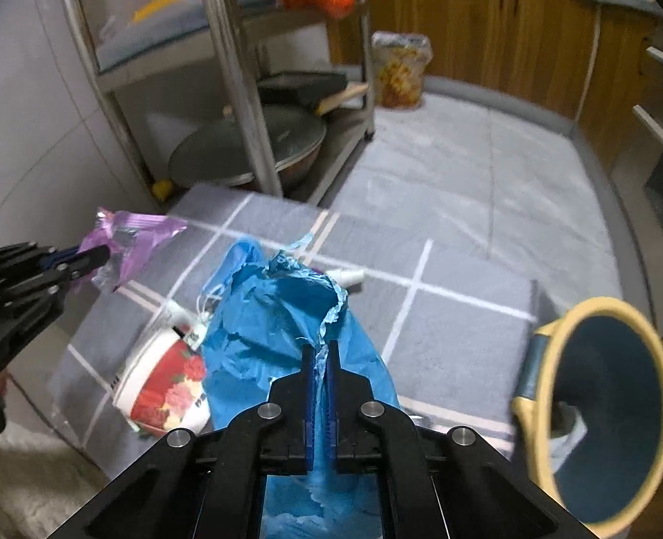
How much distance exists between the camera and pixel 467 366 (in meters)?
0.234

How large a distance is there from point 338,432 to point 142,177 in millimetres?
667

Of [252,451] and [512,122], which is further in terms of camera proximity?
[512,122]

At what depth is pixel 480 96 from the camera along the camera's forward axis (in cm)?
103.5

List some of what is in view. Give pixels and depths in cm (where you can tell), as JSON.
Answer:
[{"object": "blue face mask", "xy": [231, 267]}, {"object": "lidded pan", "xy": [214, 151], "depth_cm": 50.1}, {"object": "white-capped purple spray bottle", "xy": [349, 277], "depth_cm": 28.1}, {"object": "steel rack", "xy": [235, 86], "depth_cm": 28.6}, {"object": "white fluffy rug", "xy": [12, 481]}, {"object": "bagged waste bin", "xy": [399, 69], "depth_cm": 87.4}]

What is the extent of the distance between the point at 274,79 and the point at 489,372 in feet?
3.043

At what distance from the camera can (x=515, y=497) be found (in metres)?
0.041

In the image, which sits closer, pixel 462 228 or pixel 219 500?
pixel 219 500

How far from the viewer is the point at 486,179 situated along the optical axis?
0.749 metres

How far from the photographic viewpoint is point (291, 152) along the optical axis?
1.519 feet

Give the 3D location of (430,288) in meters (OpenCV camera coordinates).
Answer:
(0.102, 0.018, 0.287)

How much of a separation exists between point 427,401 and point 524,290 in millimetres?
165

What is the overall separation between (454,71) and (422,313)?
49.56 inches

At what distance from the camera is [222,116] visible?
74.1 centimetres

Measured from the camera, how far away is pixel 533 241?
603 mm

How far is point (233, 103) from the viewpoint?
1.009ft

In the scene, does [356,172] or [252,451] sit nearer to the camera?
[252,451]

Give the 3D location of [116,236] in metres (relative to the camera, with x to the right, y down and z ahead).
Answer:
(-0.163, -0.027, 0.178)
